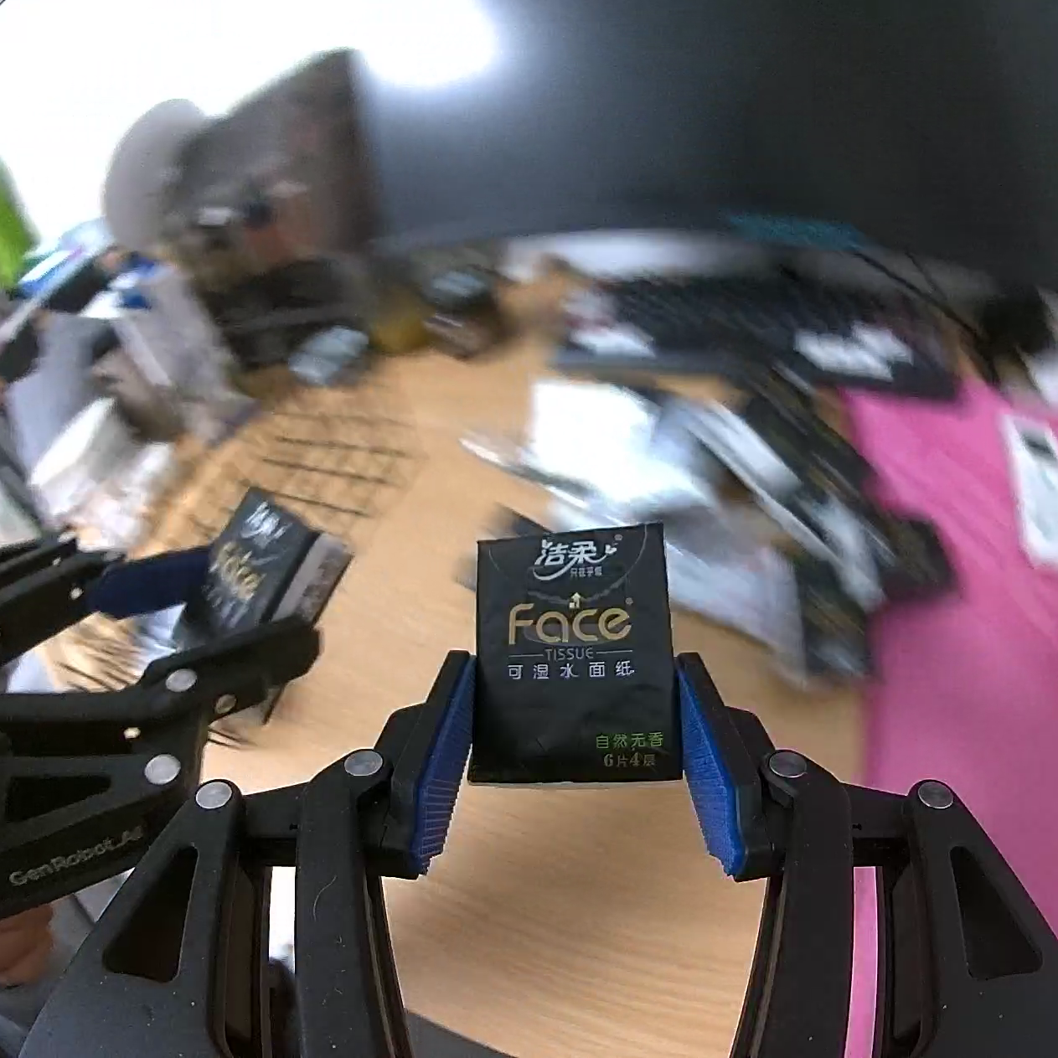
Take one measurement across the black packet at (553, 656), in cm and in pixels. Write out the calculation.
True size ≈ 4.4 cm
Edges: (478, 660), (672, 651)
Size in pixels = √((672 − 478)² + (660 − 651)²) = 194 px
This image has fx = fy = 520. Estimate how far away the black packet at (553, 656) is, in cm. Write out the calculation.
Depth = focal length × true size / size in pixels = 520 × 4.4 / 194 = 11.8 cm
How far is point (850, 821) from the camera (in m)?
0.059
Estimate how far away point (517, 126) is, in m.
0.241
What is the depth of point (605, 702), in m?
0.107
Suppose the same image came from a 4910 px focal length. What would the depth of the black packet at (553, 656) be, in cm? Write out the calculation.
Depth = focal length × true size / size in pixels = 4910 × 4.4 / 194 = 111.4 cm
